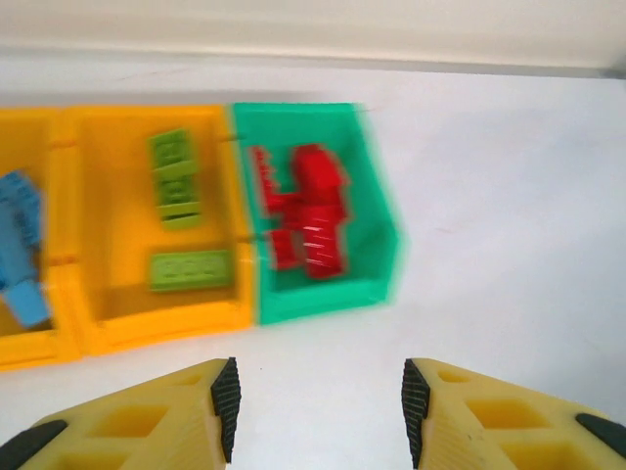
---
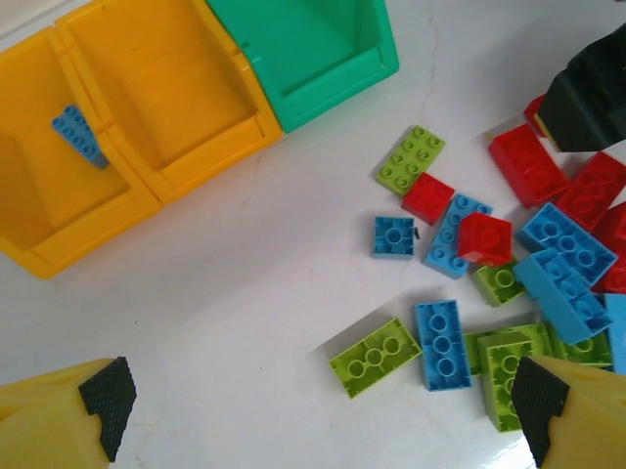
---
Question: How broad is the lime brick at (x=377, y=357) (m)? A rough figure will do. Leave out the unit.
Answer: 0.03

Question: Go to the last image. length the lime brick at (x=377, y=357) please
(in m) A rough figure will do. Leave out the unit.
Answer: 0.06

